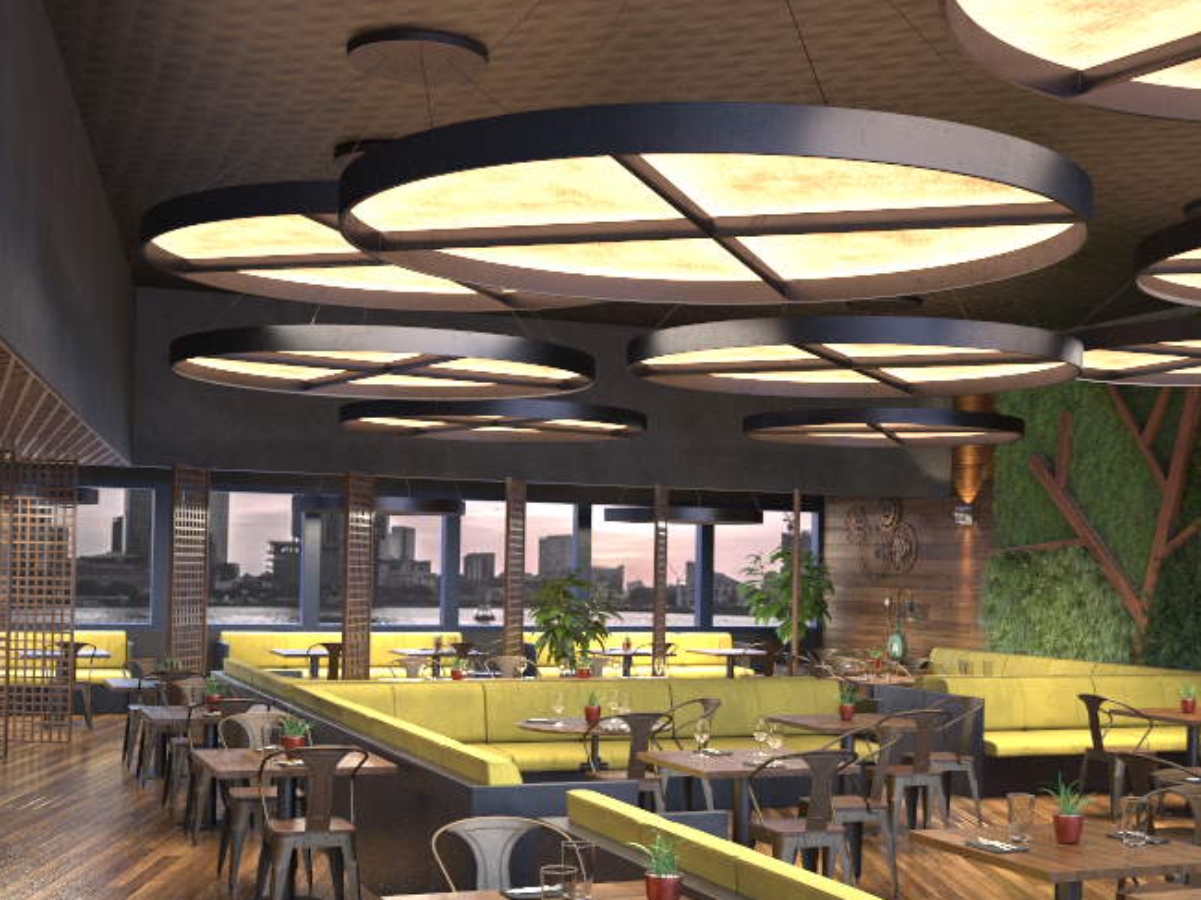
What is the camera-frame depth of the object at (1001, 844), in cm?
613.6
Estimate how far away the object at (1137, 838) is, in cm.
636.1
